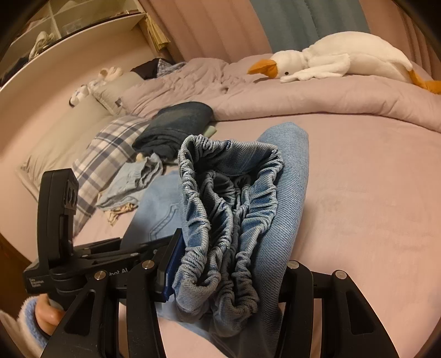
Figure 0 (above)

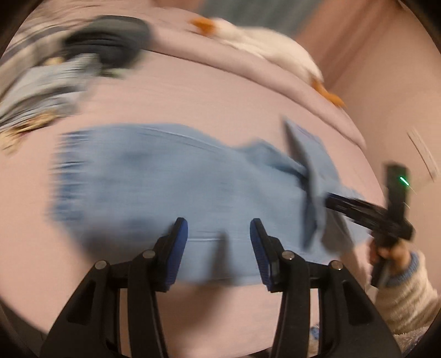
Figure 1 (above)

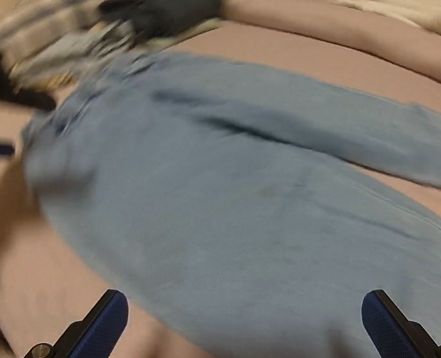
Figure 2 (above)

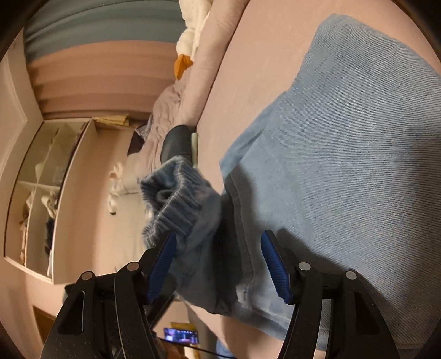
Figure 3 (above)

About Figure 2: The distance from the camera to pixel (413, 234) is 158 mm.
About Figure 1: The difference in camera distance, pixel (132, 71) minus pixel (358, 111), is -718 mm.
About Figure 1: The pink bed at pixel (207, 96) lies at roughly 333 mm from the camera.
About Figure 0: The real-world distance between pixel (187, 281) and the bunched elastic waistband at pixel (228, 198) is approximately 53 mm.
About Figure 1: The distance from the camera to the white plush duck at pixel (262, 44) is 548 mm.
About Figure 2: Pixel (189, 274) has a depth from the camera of 176 mm.
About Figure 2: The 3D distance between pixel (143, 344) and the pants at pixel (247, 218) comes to 114 mm.
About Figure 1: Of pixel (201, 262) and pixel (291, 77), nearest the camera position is pixel (201, 262).
